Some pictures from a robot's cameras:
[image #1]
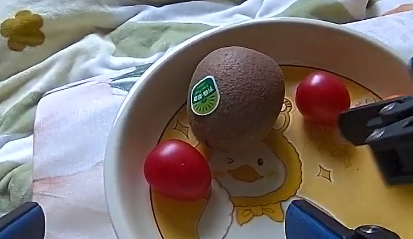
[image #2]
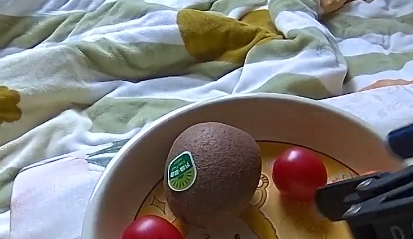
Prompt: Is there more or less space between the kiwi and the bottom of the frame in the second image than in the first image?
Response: less

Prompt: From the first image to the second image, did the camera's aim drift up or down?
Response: up

